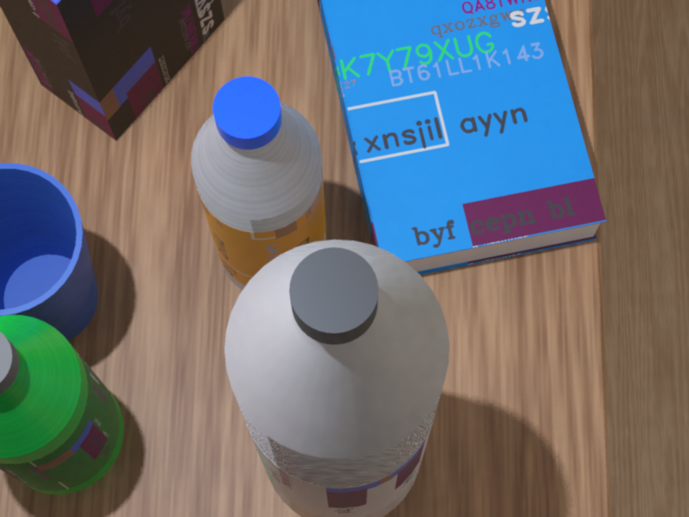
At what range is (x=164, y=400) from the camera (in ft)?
2.49

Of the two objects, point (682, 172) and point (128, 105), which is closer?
point (128, 105)

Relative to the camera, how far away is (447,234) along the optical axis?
75.1 cm

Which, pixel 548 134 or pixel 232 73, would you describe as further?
pixel 232 73

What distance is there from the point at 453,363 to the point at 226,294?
13.6 centimetres

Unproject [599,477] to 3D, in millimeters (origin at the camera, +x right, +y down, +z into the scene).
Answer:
(140, 121, 743)

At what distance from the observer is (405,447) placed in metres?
0.55

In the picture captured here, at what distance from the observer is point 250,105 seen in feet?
1.96

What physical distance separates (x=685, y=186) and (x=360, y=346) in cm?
130.7

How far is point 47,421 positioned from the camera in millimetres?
621

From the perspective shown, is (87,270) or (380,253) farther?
(87,270)

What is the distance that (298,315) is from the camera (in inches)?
17.71

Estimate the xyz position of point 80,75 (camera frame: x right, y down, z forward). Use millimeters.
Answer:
(-142, -99, 728)

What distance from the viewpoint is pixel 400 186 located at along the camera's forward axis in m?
0.76

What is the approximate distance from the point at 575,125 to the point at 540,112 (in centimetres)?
2.1

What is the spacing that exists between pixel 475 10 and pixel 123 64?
0.21 meters

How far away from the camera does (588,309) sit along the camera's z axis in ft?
2.53
